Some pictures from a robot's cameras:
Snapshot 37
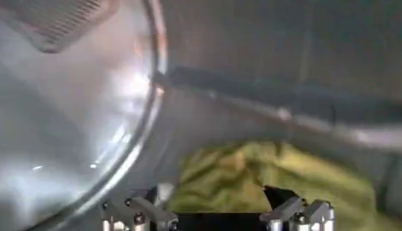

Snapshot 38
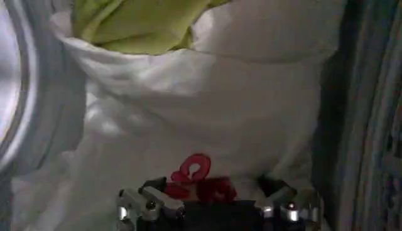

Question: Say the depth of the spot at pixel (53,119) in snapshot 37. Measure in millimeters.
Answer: 440

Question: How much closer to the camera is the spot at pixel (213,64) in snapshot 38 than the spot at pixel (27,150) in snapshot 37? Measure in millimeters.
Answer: 182

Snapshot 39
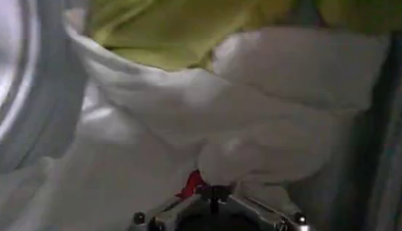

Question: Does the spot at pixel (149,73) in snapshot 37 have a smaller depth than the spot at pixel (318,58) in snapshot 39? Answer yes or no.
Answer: no

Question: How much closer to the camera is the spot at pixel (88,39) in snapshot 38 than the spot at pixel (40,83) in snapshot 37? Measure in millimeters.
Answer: 150

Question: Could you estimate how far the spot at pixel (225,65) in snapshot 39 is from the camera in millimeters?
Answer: 255

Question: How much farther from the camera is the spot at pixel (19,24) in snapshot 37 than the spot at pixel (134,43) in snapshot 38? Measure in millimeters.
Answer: 119

